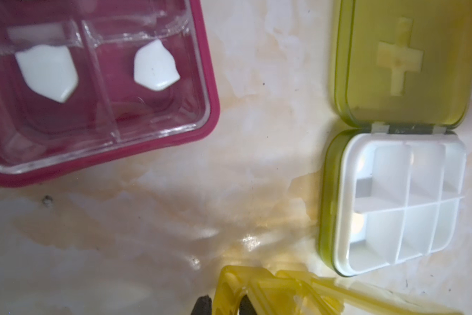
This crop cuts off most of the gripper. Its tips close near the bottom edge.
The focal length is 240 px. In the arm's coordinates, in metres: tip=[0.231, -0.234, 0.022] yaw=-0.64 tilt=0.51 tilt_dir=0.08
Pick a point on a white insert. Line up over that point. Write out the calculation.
White insert: pixel (400, 195)
Where the gripper would land: (221, 313)
Offset right in the image: about 0.097 m
Offset up in the image: about 0.037 m
Image right, in the arm's axes = (cos(yaw), sin(yaw)) = (cos(-0.64), sin(-0.64)) = (0.802, -0.597)
Image up, in the arm's axes = (-sin(yaw), cos(yaw)) = (0.597, 0.802)
Move = offset right * image right + offset up * image up = 0.097 * (0.802, -0.597) + 0.037 * (0.597, 0.802) = (0.100, -0.028) m
Goal = tip + move = (0.231, -0.234) + (0.100, -0.028) = (0.331, -0.262) m
Length of the move = sqrt(0.100^2 + (-0.028)^2) = 0.104 m
Already lined up (within 0.02 m)? 0.104 >= 0.02, so no
